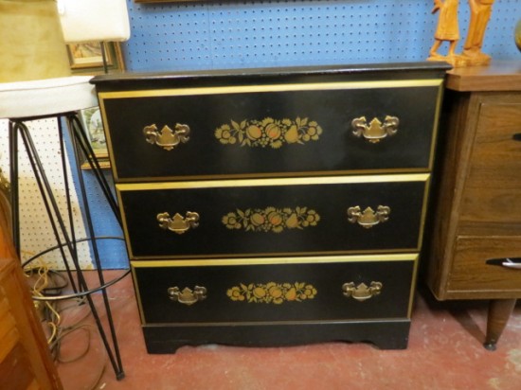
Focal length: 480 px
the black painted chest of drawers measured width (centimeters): 73.2
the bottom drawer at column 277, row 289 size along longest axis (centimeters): 72.3
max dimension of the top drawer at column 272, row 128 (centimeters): 74.5
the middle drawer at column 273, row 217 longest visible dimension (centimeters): 72.9
